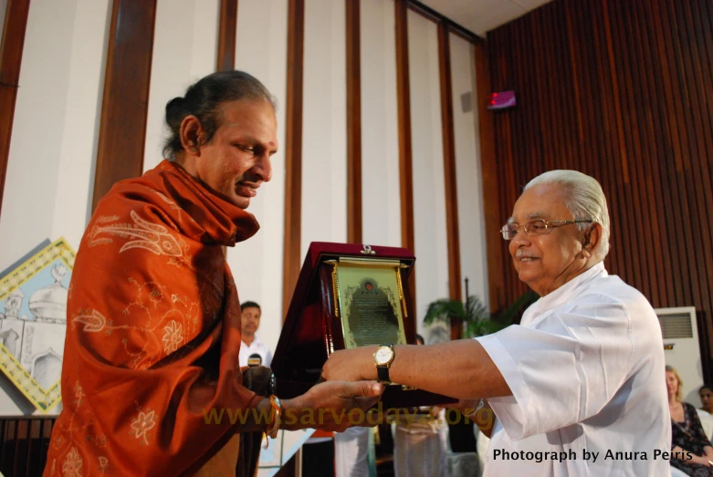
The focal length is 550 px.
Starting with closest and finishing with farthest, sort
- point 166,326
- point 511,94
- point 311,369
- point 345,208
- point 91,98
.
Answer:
1. point 166,326
2. point 311,369
3. point 91,98
4. point 345,208
5. point 511,94

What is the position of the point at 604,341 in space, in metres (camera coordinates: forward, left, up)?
(1.37, -0.62, -0.26)

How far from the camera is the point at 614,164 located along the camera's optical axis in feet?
24.3

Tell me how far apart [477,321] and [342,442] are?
9.21 ft

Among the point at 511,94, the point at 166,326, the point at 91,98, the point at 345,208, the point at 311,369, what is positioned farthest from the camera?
the point at 511,94

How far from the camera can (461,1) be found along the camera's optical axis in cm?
832

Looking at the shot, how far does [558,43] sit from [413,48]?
218 centimetres

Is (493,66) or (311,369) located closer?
(311,369)

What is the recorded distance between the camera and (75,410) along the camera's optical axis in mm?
1231

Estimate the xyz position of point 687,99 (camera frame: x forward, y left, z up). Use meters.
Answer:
(6.93, -4.17, 1.75)

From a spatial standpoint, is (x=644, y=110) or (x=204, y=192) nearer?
(x=204, y=192)

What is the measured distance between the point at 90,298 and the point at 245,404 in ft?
1.38

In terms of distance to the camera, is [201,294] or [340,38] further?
[340,38]

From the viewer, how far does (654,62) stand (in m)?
7.27

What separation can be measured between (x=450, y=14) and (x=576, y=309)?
8.15m

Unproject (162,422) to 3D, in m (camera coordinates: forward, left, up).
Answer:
(1.14, 0.40, -0.38)

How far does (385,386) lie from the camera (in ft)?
5.11

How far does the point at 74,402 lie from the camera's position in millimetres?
1231

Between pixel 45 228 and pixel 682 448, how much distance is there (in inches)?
203

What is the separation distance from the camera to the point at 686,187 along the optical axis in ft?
22.4

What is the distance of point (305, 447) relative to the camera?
5.12 metres

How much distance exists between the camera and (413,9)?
27.2 ft

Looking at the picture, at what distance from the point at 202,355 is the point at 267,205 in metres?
4.71
